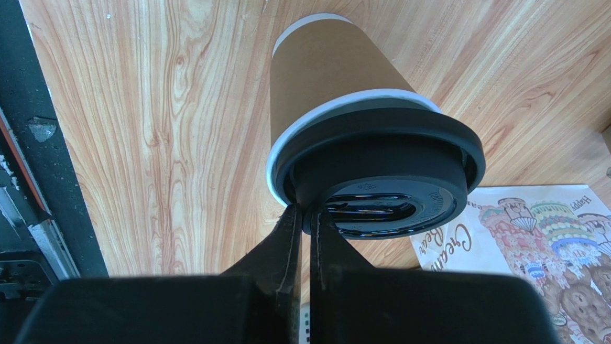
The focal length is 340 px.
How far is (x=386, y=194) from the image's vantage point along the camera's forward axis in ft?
0.430

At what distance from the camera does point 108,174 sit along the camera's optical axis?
10.38 inches

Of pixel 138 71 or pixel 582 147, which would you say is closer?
pixel 138 71

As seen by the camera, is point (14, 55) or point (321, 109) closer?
point (321, 109)

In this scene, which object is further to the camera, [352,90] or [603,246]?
[603,246]

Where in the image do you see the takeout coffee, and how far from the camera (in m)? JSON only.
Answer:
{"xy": [328, 68], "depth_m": 0.144}

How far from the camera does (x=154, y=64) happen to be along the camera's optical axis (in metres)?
0.200

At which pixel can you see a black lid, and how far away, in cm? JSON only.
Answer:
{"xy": [383, 162], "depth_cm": 11.6}

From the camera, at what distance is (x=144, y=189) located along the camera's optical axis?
28.5 centimetres

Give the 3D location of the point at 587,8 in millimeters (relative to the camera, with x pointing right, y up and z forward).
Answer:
(190, 111, 225)

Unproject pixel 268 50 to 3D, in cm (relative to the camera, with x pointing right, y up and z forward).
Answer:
(-2.3, 7.5, 20.7)

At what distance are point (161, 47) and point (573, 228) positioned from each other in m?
0.446

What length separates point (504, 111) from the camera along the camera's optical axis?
0.293 m

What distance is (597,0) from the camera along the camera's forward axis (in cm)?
22.3

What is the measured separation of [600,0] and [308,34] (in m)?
0.204

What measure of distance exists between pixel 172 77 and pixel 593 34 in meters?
0.298

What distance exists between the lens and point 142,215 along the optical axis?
314 millimetres

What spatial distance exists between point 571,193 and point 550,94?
0.200 meters

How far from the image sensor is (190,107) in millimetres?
229
